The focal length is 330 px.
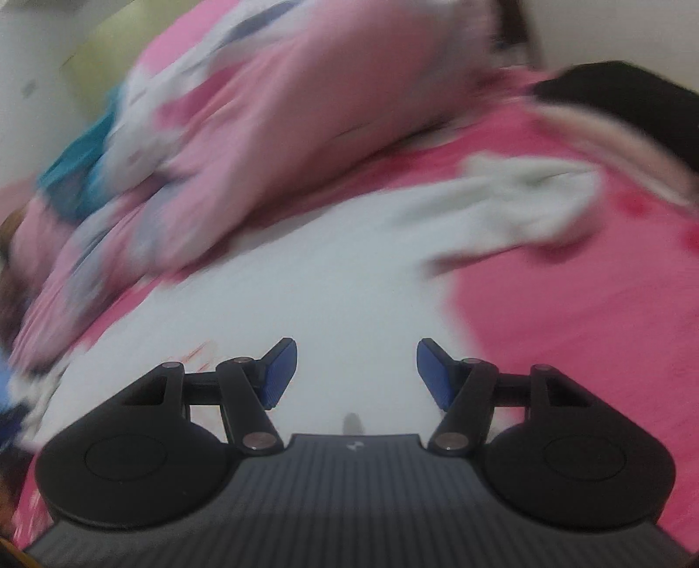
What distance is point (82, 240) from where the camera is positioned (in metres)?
0.604

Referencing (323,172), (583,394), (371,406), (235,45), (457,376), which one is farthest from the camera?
(235,45)

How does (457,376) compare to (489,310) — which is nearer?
(457,376)

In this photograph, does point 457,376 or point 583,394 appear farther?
point 457,376

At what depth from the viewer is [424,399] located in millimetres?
216

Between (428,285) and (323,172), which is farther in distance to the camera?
(323,172)

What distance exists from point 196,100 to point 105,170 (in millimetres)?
305

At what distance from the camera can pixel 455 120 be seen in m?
0.439

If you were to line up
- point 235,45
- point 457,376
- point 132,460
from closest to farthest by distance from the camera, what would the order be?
1. point 132,460
2. point 457,376
3. point 235,45

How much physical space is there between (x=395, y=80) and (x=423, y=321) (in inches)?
10.79

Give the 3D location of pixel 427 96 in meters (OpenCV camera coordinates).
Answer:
(0.094, -0.228, 0.373)

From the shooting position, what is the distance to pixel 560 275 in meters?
0.259

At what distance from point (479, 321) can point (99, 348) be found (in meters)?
0.598

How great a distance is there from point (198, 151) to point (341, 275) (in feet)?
1.400

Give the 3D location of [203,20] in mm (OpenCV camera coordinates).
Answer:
(-344, -569, 513)

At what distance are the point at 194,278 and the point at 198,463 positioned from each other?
1.632 feet

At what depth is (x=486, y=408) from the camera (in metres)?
0.068

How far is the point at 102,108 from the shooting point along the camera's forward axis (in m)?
1.515

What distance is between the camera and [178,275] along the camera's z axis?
52.4 centimetres

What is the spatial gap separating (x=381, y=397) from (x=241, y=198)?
298 mm

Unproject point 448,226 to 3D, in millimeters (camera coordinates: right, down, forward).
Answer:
(99, -48, 332)

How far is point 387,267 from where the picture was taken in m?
0.336

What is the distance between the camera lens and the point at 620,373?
16.9 centimetres
